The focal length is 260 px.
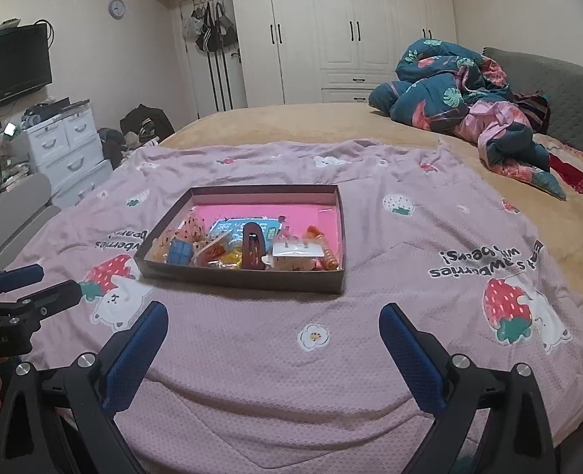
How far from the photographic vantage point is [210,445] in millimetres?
172

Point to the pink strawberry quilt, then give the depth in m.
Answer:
(276,358), 0.249 m

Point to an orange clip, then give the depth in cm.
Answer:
[329,259], 35.2 cm

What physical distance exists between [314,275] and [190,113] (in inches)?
141.15

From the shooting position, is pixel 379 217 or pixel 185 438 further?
pixel 379 217

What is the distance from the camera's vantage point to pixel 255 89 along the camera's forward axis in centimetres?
242.7

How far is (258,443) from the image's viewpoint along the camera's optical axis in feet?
0.57

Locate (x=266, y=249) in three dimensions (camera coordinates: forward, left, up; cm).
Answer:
(39.5, 3.8, -1.9)

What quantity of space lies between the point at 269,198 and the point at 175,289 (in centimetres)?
25.7

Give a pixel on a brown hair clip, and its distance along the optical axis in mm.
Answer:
(253, 242), 377 mm

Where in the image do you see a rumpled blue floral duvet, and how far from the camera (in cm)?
(455, 85), 84.3 cm

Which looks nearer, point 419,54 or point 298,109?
point 419,54

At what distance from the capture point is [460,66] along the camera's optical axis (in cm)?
82.8

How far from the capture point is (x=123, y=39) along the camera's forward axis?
1.61 m

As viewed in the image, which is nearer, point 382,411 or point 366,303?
point 382,411

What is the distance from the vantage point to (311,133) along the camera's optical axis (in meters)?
0.96

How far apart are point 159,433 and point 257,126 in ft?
3.84

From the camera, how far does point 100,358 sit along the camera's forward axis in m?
0.06

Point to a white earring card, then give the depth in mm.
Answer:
(300, 249), 337 mm

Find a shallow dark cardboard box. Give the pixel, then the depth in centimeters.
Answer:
(233,283), 33.2 centimeters

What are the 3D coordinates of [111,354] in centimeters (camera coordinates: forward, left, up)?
(6.6, 6.0, -4.0)

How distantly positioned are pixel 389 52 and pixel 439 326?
9.203 feet

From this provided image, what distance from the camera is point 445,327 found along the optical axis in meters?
0.25
